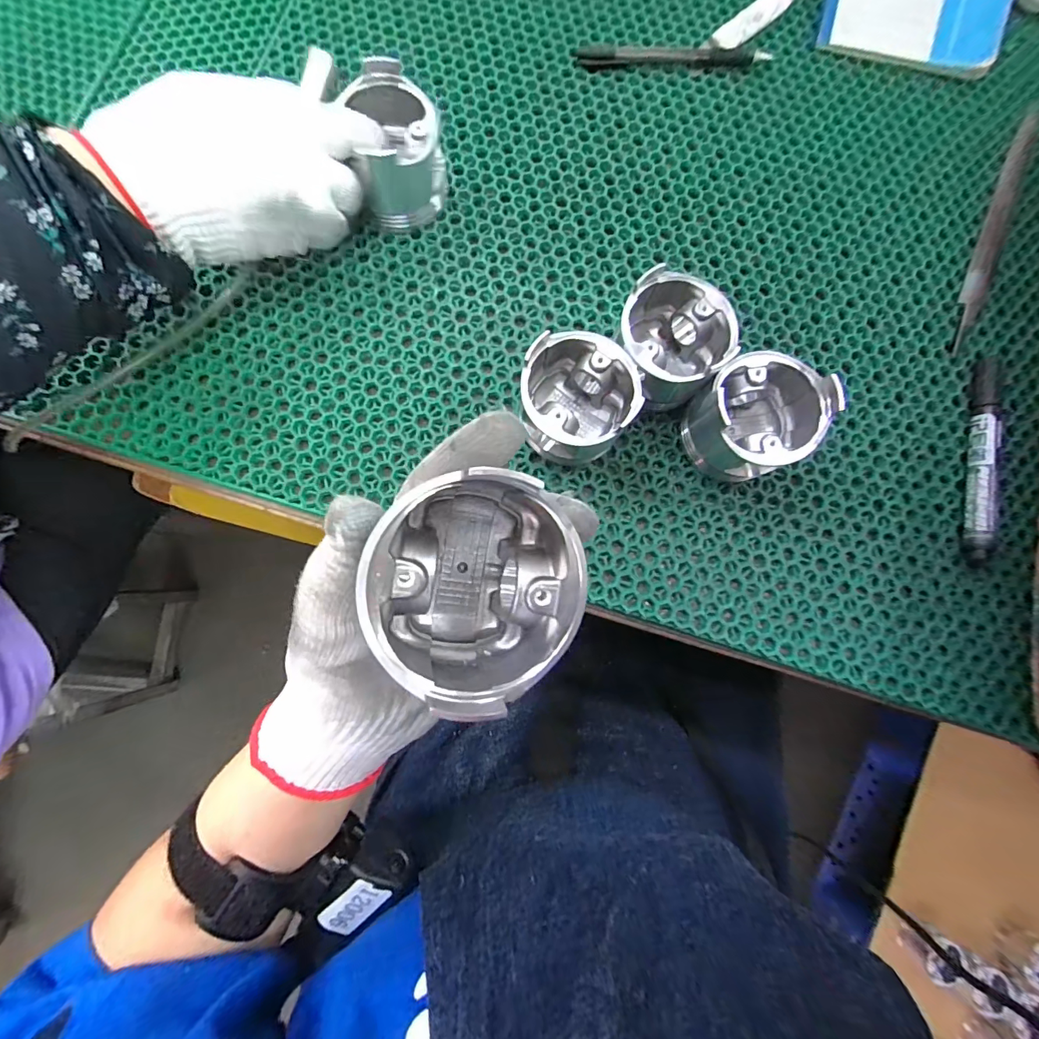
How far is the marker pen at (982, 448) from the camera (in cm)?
30.5
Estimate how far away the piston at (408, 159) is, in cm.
30.4
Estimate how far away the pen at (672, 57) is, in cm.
35.2
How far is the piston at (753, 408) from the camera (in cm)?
27.8
